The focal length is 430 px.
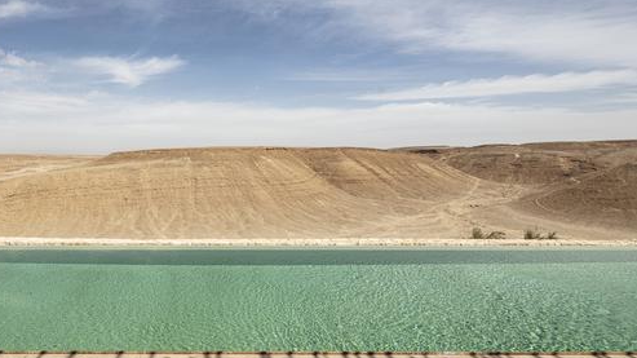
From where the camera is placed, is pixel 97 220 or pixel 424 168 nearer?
pixel 97 220

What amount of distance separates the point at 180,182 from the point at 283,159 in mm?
10602

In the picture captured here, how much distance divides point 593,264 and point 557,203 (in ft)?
50.2

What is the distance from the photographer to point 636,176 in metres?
28.1

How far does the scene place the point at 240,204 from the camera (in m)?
25.7

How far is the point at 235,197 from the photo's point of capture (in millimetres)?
26619

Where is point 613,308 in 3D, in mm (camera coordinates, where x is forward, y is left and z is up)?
(10573, -6912, -3033)

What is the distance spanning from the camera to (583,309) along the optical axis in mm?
10472

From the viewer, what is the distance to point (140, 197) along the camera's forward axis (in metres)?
25.3

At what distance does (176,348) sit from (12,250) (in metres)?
11.5

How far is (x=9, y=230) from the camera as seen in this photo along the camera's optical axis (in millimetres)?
20066

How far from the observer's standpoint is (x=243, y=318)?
964 cm

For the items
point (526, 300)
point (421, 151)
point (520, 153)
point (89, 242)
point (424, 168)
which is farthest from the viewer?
point (421, 151)

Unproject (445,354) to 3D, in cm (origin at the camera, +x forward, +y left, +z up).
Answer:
(733, -208, -290)

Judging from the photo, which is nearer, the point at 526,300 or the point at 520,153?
the point at 526,300

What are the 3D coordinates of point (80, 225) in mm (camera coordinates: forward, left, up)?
(21119, 11828, -2314)

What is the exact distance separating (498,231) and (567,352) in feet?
46.6

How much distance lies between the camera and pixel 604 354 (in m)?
7.49

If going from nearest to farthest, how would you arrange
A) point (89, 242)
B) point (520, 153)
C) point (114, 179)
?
1. point (89, 242)
2. point (114, 179)
3. point (520, 153)

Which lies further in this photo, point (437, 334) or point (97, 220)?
point (97, 220)

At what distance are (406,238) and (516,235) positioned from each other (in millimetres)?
5343

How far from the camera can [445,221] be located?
24.7 meters

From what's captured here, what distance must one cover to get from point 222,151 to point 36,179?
42.0 feet
